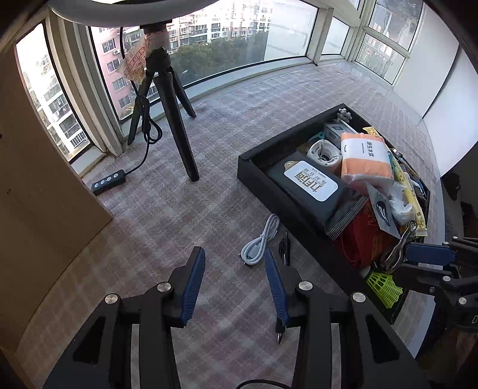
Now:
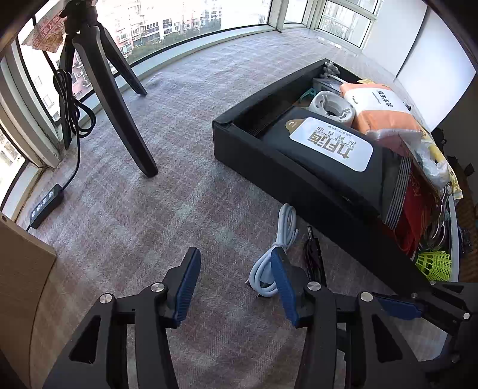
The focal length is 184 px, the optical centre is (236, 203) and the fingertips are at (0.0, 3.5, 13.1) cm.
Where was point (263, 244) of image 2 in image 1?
[255, 235]
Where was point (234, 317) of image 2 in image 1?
[227, 275]
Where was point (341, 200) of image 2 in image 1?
[304, 218]
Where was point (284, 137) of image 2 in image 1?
[280, 172]
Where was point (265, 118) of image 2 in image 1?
[273, 156]
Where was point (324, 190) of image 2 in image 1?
[294, 210]
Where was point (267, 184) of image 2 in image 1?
[264, 200]
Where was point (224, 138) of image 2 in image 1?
[243, 167]
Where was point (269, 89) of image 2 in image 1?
[281, 136]
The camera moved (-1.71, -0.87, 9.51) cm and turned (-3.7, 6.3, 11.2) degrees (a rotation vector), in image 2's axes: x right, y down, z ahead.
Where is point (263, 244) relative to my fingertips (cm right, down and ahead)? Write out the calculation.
Match in image 1: (255, 235)
Lens distortion: small
Corrected for the turn = (255, 235) rotated by (3.7, -6.3, -11.2) degrees = (239, 221)
Shift in x = 239 - 263 = -24 px
Pixels from centre = 239 - 236 = 3 px
Depth = (focal length * move right - pixels from centre * move ahead) / shift = (184 * (-1.71) - 3 * 9.51) / (-24) = (-314.64 - 28.53) / (-24) = -343.17 / (-24) = 14.3 cm
Right of the camera = (x - centre x) * depth / focal length = (263 - 236) * 14.3 / 184 = 2.1 cm
Down from the camera = (y - centre y) * depth / focal length = (244 - 203) * 14.3 / 184 = 3.2 cm
From the fingertips = (right, down, depth) - fingertips = (2.1, 3.2, 14.3) - (0.0, 3.5, 13.1) = (2.1, -0.3, 1.2) cm
Between the fingers? maybe
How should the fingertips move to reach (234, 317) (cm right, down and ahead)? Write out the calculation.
Match in image 1: (227, 275)
Lens distortion: too large to triangulate
Depth: about 11.5 cm
Right of the camera: about -0.2 cm
Down from the camera: about 8.3 cm
From the fingertips = (right, down, depth) - fingertips = (-0.2, 8.3, 11.5) - (0.0, 3.5, 13.1) = (-0.2, 4.8, -1.6) cm
Between the fingers? no
